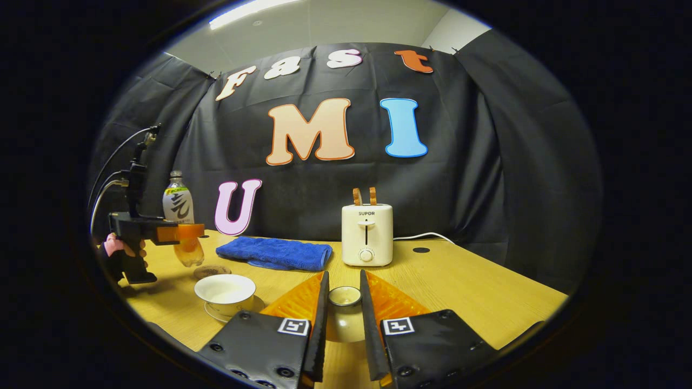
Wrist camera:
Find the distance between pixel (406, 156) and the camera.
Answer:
647 mm
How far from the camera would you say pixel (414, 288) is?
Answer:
284 mm
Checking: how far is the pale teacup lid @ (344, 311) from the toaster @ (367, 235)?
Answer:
316 mm
